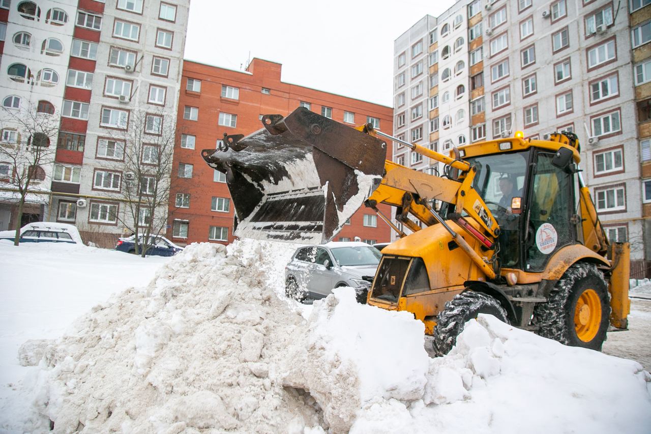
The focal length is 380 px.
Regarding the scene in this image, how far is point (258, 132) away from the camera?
3943 mm

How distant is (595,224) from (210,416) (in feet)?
19.0

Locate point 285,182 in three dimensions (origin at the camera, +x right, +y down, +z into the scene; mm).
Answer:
(-464, -396, 4426)

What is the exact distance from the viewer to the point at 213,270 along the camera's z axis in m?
3.95

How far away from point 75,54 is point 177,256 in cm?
3417

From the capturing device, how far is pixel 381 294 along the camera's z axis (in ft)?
14.0

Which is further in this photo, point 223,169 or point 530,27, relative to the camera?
point 530,27

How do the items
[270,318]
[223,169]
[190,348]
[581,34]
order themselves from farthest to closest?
[581,34], [223,169], [270,318], [190,348]

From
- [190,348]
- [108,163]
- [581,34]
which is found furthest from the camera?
[108,163]

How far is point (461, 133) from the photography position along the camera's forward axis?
33.8 metres

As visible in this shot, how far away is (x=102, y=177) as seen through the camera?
97.3 feet

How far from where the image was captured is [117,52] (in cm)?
3122

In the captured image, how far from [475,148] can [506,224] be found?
1084 mm

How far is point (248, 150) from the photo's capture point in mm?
4301

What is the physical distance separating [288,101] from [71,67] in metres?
17.7

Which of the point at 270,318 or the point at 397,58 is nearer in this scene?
the point at 270,318

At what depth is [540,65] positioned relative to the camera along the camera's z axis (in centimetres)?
2777

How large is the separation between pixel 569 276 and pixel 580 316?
0.62 metres

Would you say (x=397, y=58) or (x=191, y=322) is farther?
(x=397, y=58)

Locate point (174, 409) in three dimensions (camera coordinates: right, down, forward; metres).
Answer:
(-0.96, 1.22, 2.41)

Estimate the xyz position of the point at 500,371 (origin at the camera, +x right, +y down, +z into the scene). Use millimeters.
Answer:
(1255, 1107, 2732)

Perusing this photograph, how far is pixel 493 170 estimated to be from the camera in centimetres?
482

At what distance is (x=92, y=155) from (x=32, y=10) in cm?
1208
